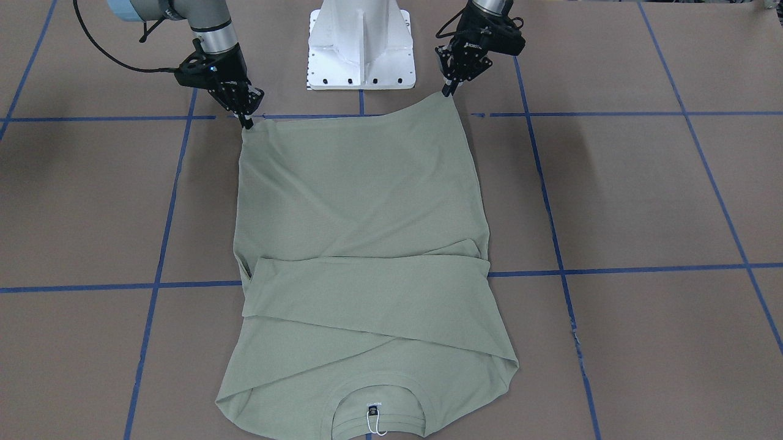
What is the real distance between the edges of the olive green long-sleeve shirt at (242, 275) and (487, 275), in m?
0.47
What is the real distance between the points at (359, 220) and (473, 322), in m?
0.31
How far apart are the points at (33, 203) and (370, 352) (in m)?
0.76
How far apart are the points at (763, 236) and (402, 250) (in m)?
0.79
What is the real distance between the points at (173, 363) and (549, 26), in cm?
120.4
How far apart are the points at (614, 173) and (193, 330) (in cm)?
94.8
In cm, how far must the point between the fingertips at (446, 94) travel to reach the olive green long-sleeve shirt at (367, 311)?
47.5
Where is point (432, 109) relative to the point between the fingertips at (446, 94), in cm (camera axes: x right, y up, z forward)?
-2.6, -2.4, 2.7
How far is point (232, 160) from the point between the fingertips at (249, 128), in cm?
8.5
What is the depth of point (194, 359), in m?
0.76
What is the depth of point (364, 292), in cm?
81.3
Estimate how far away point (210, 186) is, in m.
0.90
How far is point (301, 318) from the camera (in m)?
0.79
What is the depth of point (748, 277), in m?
0.88
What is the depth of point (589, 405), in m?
0.75
